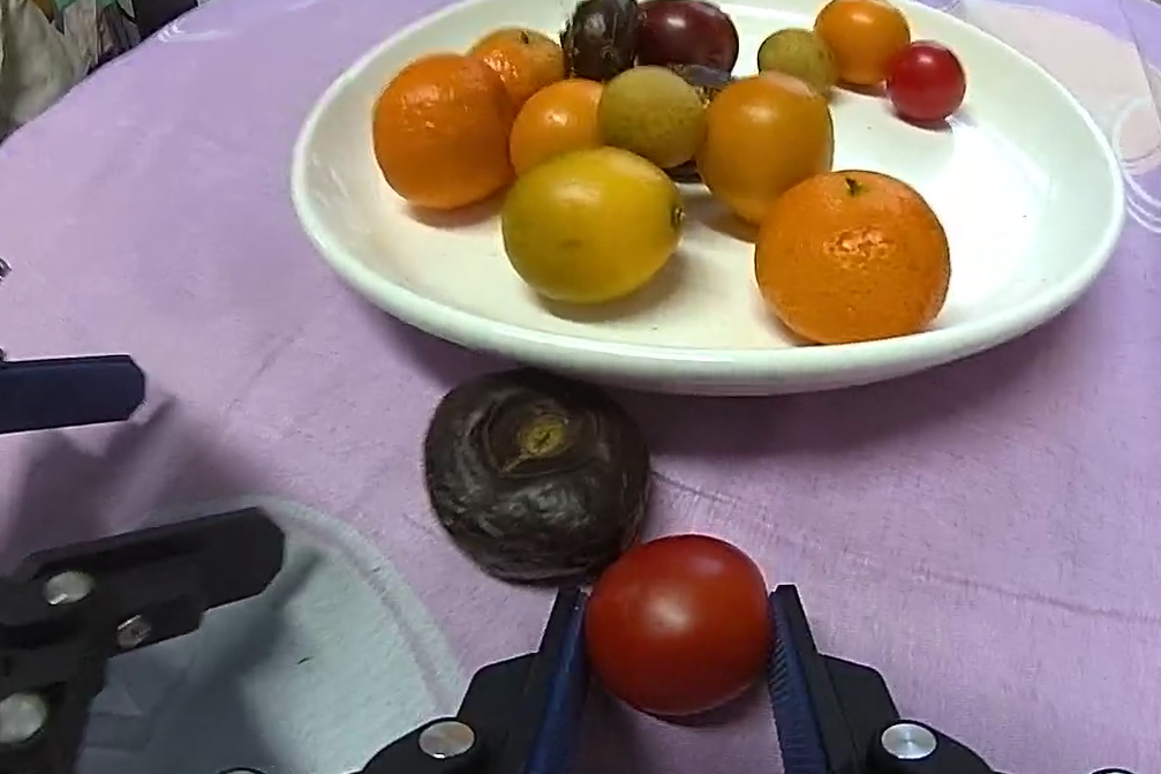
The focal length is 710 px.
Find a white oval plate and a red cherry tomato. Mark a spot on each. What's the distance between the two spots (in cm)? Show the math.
White oval plate: pixel (1024, 185), depth ~ 20.1 cm
Red cherry tomato: pixel (678, 617), depth ~ 10.2 cm
Gap across the image ~ 15.4 cm
Depth gap = 20.1 - 10.2 = 9.9 cm
Total distance = sqrt(gap across the image**2 + depth gap**2) = sqrt(15.4**2 + 9.9**2) = 18.3 cm
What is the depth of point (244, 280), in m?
0.19
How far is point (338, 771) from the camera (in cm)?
11.0
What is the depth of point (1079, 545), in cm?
13.6
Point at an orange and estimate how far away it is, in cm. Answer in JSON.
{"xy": [851, 257], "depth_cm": 13.8}
